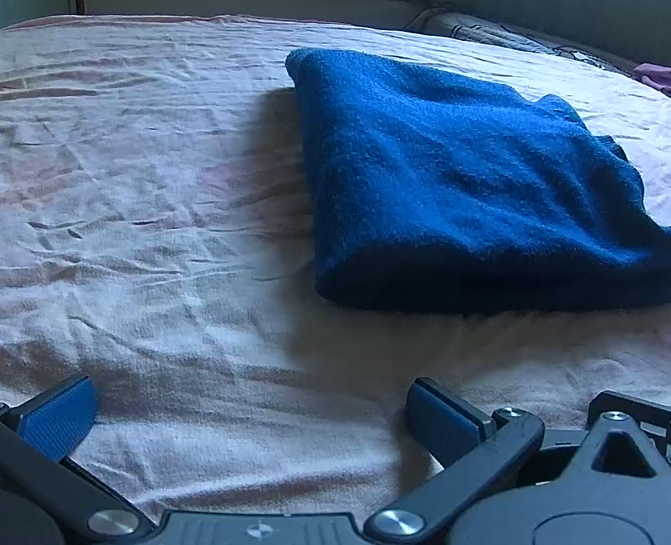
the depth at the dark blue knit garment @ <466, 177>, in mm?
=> 219 millimeters.
